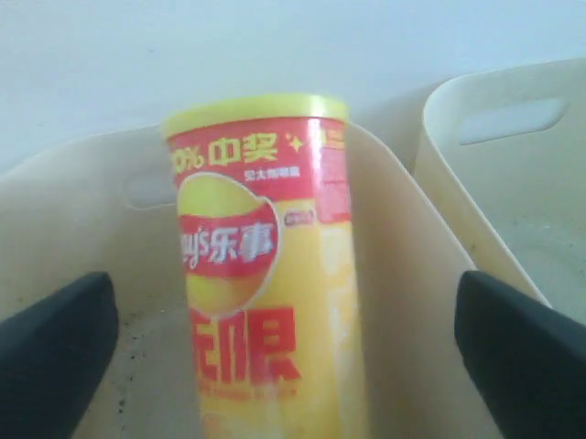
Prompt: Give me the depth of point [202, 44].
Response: Close to 19.6 centimeters.

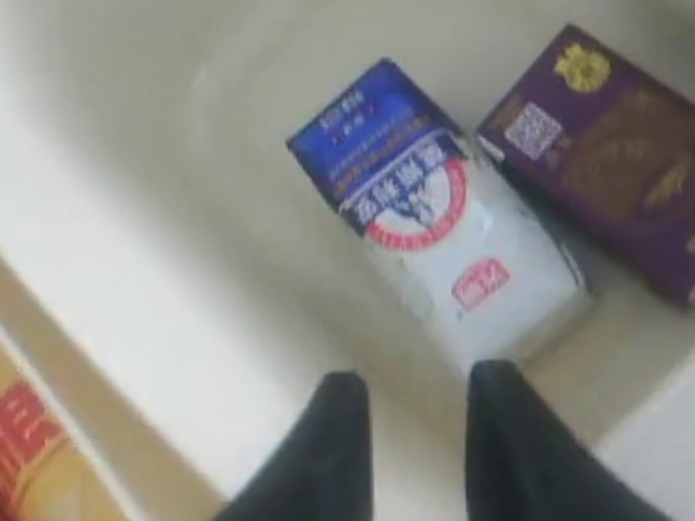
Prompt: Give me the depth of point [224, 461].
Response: Close to 18.5 centimeters.

